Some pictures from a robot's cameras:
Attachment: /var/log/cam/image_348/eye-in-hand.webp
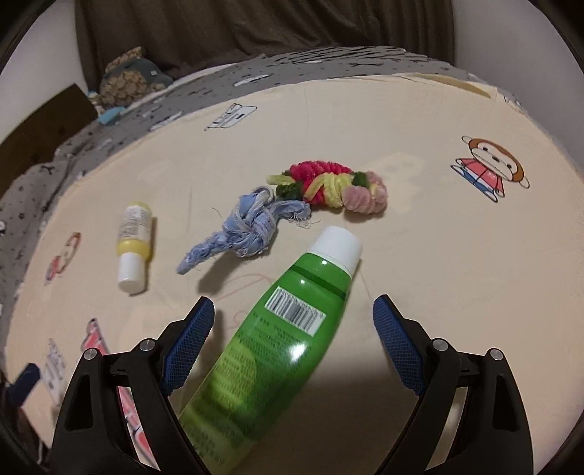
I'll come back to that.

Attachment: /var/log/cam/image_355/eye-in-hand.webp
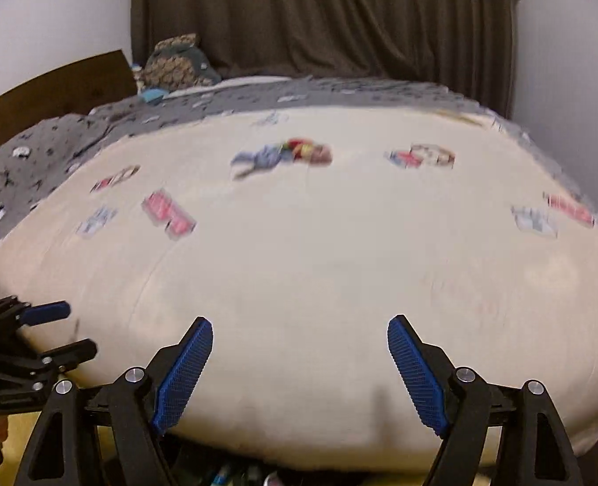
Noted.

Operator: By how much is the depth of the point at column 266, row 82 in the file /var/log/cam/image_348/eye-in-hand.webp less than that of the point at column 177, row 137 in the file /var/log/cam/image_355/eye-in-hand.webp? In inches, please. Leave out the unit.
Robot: 7.9
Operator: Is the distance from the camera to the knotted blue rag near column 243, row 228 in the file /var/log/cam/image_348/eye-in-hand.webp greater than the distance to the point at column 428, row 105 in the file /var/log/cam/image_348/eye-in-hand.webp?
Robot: No
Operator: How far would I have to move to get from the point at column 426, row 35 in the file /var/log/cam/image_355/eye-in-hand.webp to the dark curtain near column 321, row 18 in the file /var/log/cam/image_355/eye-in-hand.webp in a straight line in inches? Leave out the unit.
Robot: 25.2
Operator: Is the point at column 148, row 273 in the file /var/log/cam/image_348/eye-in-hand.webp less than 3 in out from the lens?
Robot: No
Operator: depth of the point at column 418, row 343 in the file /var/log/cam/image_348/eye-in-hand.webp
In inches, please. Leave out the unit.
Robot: 2.7
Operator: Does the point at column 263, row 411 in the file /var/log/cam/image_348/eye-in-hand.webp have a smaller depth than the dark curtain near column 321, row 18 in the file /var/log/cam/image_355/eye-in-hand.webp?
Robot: Yes
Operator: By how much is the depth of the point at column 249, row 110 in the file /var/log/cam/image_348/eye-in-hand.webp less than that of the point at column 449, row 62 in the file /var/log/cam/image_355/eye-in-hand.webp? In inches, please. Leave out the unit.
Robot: 35.3
